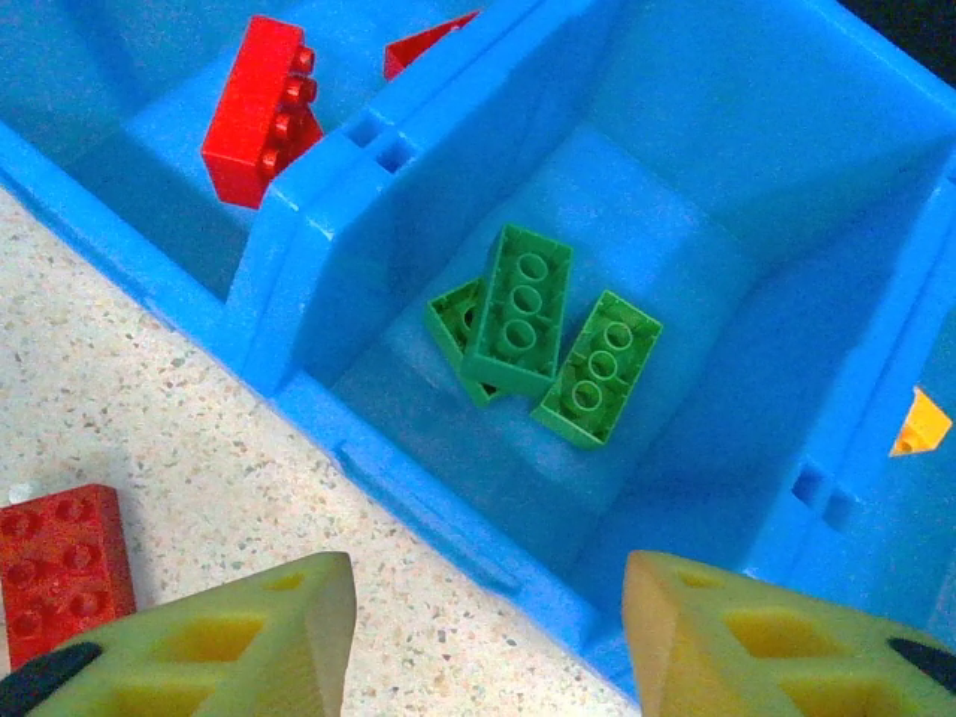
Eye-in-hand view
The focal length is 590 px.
(1) Sideways and up-down adjustment to point the claw at the blue tray at (x=741, y=165), in inches? Leave out the unit. Use signs: + is left and down.
Solution: [-4.8, -1.4]
(2) Find the left/right offset of the red lego at (x=263, y=126) relative to the tips of the gripper. [inches] Leave out the unit. Count left as positive.
Solution: 3.1
(3) Identify whether the end effector should move up or down in the wrist image to point at the red lego at (x=263, y=126).
Solution: up
(4) Tell me whether the green brick at (x=583, y=407) is left or right of the end effector.
Solution: right
(5) Along the gripper's pointing direction, how far is the fingertip plane from the blue tray at (x=741, y=165), in inches? Leave out the unit.
Solution: 8.7
